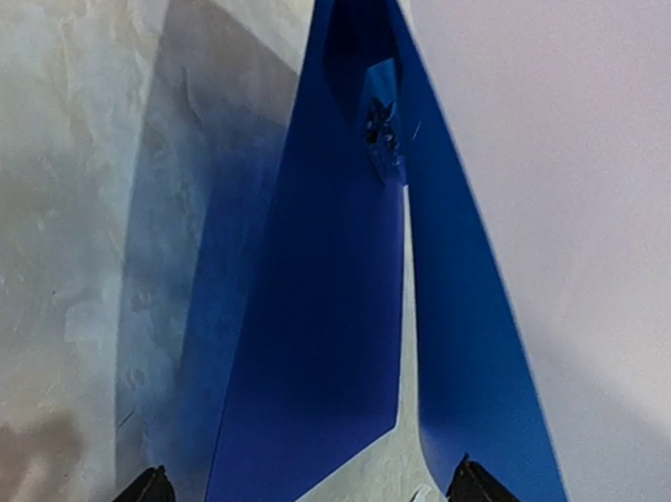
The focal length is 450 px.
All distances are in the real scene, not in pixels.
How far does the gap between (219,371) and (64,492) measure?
8.8cm

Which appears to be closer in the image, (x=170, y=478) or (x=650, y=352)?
(x=170, y=478)

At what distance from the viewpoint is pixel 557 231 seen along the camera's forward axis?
553mm

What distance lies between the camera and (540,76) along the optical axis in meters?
0.535

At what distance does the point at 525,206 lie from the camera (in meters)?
0.567

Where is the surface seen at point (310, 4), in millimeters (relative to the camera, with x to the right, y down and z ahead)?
(-15, -171, 283)

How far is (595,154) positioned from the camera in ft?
1.700

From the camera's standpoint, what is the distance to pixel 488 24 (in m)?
0.552

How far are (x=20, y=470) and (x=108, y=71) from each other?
0.136m

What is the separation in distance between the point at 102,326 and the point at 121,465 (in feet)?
0.169

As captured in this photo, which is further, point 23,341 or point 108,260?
point 108,260

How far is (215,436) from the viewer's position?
18.3cm

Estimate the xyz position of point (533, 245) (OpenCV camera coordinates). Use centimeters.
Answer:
(26.4, -0.8, 56.7)

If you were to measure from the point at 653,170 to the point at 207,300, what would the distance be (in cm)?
57.1

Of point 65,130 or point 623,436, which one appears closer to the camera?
point 65,130

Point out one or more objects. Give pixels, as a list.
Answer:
- metal clip (384, 126)
- folder (318, 340)

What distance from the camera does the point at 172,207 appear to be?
0.552ft

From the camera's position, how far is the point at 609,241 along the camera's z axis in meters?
0.524
